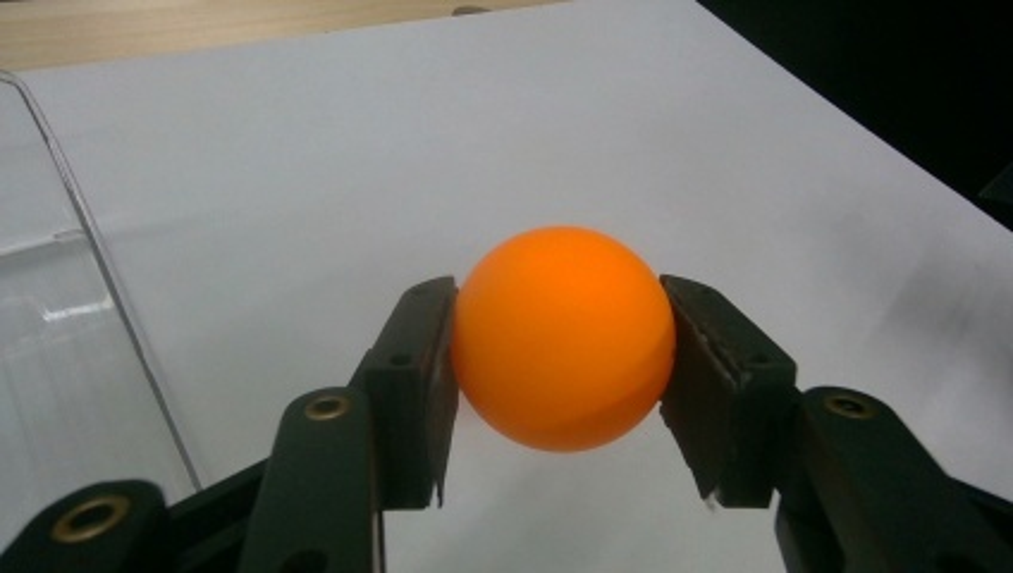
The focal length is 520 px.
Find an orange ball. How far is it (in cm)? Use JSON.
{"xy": [565, 323], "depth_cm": 6.9}
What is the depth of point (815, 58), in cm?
82.4
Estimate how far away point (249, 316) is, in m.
0.220
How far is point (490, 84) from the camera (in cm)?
36.4
